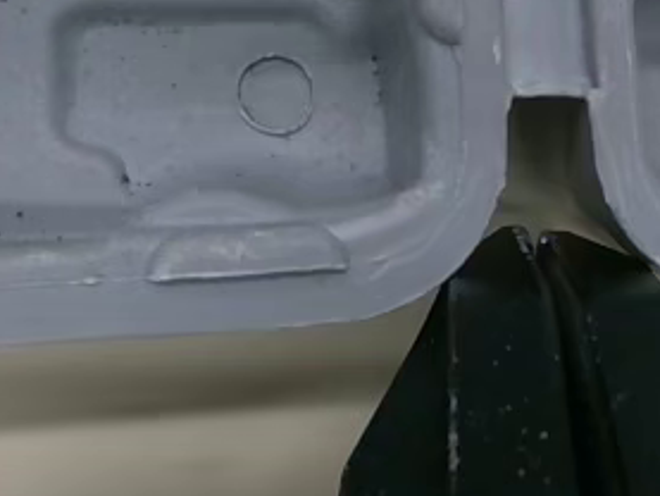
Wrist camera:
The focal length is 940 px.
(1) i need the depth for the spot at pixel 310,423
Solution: 4.0 inches.
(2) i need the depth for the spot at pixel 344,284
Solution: 3.1 inches.
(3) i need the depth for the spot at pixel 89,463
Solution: 4.0 inches.
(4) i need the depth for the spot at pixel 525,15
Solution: 3.2 inches.
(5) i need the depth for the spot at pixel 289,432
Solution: 4.0 inches.
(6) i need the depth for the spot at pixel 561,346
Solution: 3.0 inches.
